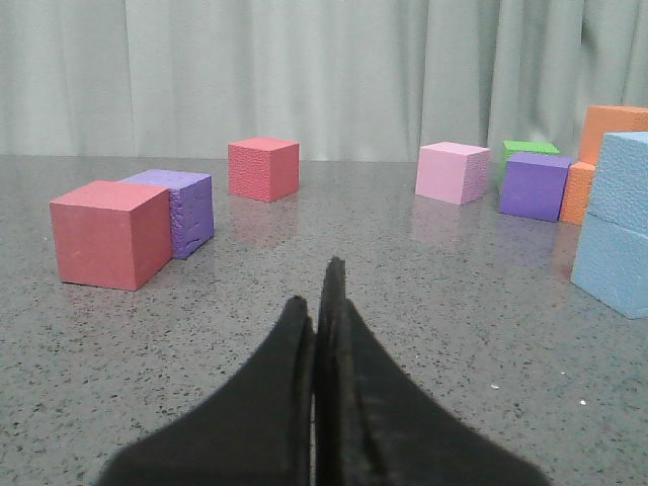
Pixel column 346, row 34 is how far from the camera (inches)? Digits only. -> 28.8
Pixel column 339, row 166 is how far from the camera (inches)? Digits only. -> 29.8
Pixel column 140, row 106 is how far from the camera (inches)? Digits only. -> 29.3
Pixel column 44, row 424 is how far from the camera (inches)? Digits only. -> 9.1
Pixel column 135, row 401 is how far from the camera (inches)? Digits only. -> 9.8
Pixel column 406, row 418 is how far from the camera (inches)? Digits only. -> 2.6
